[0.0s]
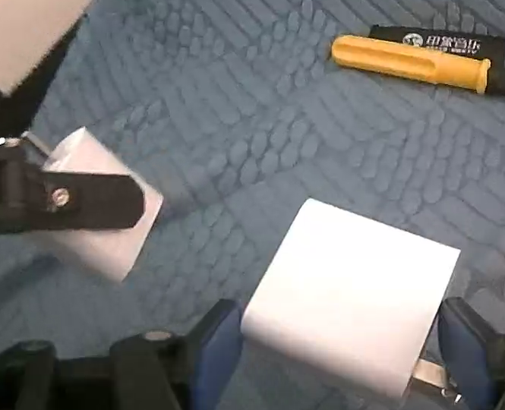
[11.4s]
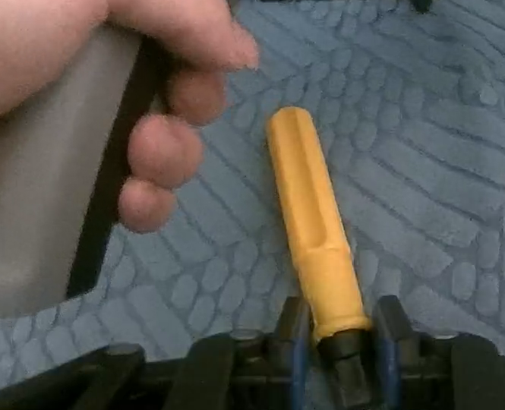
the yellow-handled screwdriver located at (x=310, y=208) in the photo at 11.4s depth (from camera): 16.6 centimeters
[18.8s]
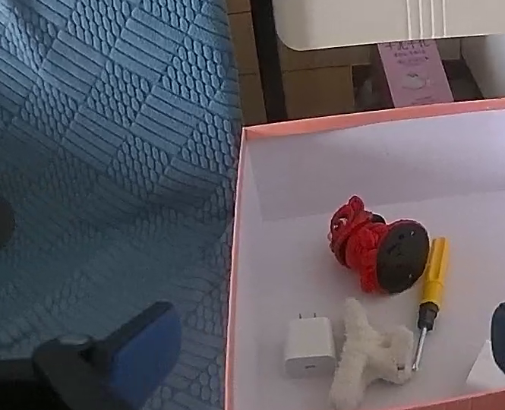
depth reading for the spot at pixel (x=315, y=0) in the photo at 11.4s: 24.5 centimeters
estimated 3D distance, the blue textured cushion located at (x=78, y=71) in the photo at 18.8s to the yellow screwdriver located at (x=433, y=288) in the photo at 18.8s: 42.8 centimeters
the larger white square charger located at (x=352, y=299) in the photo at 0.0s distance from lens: 12.8 centimeters
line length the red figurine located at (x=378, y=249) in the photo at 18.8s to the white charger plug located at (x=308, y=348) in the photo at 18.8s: 11.1 centimeters
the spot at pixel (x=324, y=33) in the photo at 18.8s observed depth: 53.2 centimeters
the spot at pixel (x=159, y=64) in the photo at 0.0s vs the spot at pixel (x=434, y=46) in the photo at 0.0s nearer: The spot at pixel (x=434, y=46) in the photo at 0.0s
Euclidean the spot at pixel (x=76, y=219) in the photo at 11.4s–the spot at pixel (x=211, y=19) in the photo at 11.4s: 4.9 centimeters
